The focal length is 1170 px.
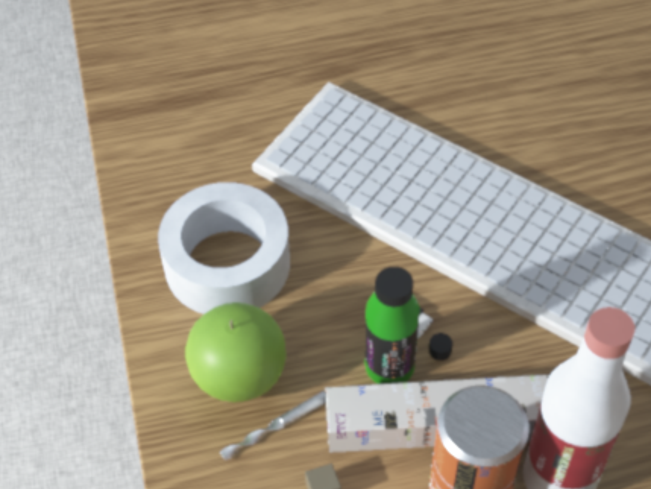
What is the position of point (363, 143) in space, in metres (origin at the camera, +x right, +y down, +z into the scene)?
(0.037, -0.098, 1.142)

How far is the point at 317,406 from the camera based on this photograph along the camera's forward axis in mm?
987

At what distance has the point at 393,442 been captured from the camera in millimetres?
959

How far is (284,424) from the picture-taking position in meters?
0.976

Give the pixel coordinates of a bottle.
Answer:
[392,327]

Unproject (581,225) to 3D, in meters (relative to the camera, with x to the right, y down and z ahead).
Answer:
(0.235, -0.017, 1.078)

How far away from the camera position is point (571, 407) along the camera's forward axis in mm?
817

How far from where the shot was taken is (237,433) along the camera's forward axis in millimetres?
980

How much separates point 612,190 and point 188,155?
1.353 feet

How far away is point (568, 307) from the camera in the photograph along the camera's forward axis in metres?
1.030

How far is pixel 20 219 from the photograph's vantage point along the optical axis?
7.115ft

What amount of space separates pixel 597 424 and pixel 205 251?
1.393 ft

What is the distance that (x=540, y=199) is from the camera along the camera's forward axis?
1.097 meters
